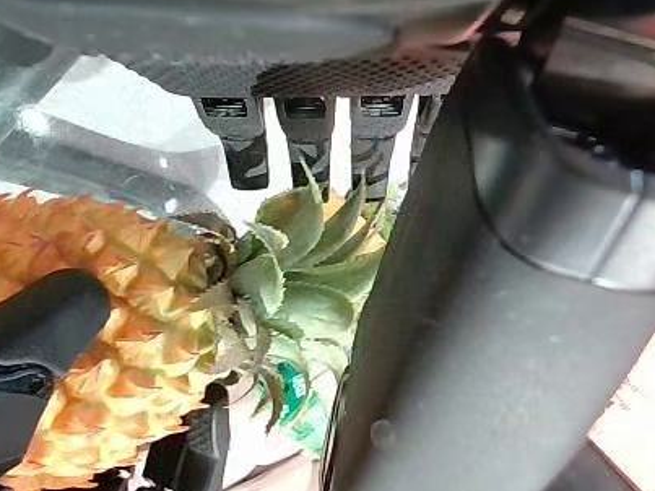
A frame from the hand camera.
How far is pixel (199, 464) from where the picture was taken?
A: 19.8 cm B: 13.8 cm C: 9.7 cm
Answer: A
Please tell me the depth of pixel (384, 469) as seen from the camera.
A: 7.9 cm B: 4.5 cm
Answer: A
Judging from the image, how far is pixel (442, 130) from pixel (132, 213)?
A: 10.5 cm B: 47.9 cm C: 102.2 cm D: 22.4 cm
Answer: A
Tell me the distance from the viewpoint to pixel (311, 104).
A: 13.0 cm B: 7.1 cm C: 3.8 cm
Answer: A
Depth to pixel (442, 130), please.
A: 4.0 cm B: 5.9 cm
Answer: B
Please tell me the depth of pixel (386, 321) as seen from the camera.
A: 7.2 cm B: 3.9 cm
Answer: A
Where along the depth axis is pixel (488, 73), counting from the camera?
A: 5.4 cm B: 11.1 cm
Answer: A
